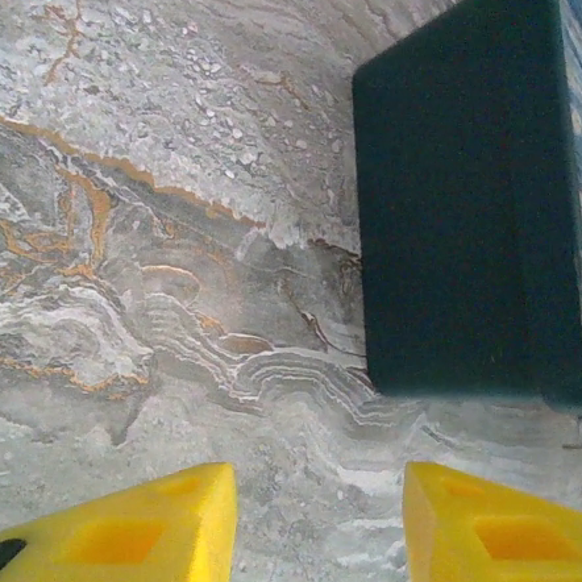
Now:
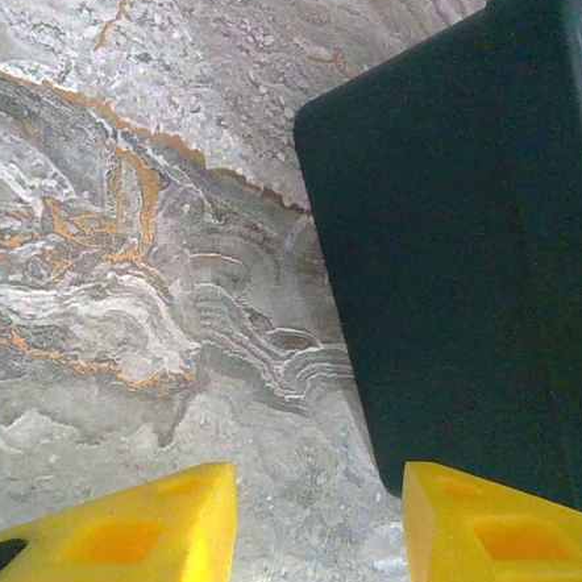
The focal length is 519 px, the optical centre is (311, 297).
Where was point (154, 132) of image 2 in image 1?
[103, 156]
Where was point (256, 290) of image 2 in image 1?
[207, 298]
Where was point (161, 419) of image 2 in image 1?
[114, 419]
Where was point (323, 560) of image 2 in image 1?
[283, 555]
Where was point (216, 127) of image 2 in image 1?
[164, 149]
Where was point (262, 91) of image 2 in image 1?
[210, 114]
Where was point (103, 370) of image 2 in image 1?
[56, 374]
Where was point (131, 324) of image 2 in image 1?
[82, 332]
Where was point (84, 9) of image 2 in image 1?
[34, 50]
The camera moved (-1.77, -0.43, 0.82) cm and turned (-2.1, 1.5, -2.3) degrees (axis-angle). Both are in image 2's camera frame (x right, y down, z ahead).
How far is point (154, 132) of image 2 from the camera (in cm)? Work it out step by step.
Same point in image 1: (103, 156)
Lens distortion: small
Corrected for the turn = (103, 156) rotated by (2.1, -1.5, 2.3) degrees = (91, 125)
Parallax in x = 91 - 154 = -63 px
Pixels from centre = 91 - 311 = -220 px
Depth = (focal length × move right - pixels from centre × move ahead) / parallax = (519 × (-1.77) - (-220) × 0.82) / (-63) = (-918.63 - (-180.4)) / (-63) = -738.23 / (-63) = 11.7 cm
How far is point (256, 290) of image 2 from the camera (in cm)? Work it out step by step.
Same point in image 1: (207, 298)
Lens distortion: small
Corrected for the turn = (207, 298) rotated by (2.1, -1.5, 2.3) degrees = (193, 274)
Parallax in x = 193 - 256 = -63 px
Pixels from centre = 193 - 311 = -118 px
Depth = (focal length × move right - pixels from centre × move ahead) / parallax = (519 × (-1.77) - (-118) × 0.82) / (-63) = (-918.63 - (-96.76)) / (-63) = -821.87 / (-63) = 13.0 cm
